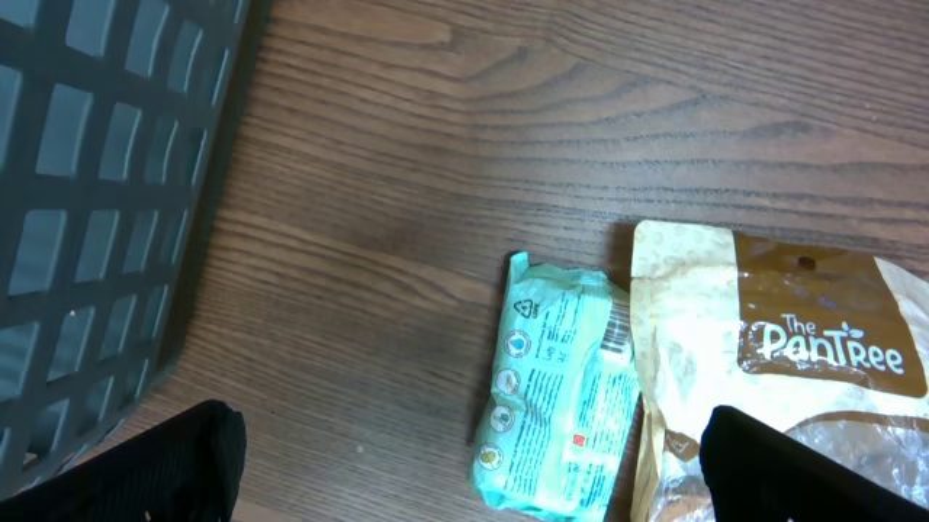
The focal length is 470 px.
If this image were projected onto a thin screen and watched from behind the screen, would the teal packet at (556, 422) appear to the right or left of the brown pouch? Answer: right
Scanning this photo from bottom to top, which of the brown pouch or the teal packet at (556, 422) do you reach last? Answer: the brown pouch
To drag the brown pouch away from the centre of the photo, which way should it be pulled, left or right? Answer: right
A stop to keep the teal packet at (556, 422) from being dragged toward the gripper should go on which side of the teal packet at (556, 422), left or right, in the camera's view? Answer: left
